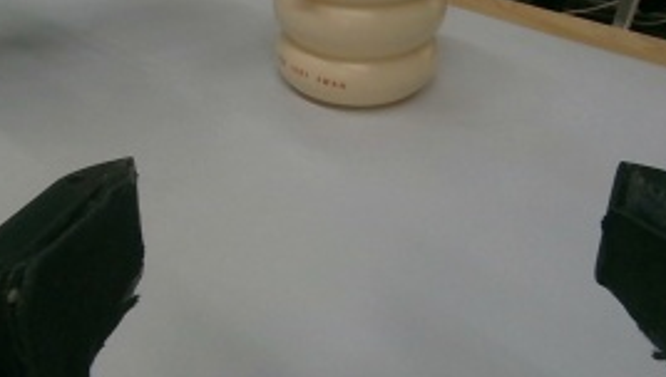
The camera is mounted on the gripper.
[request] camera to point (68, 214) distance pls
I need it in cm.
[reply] Roughly 7.0 cm.
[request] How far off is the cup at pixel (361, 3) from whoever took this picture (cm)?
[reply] The depth is 27.7 cm.
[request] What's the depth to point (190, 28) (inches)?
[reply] The depth is 15.9 in.
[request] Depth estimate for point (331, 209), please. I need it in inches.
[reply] Looks like 10.1 in.
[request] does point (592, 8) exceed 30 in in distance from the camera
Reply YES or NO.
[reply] YES
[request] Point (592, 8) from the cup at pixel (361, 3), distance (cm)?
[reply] Just about 177.9 cm.
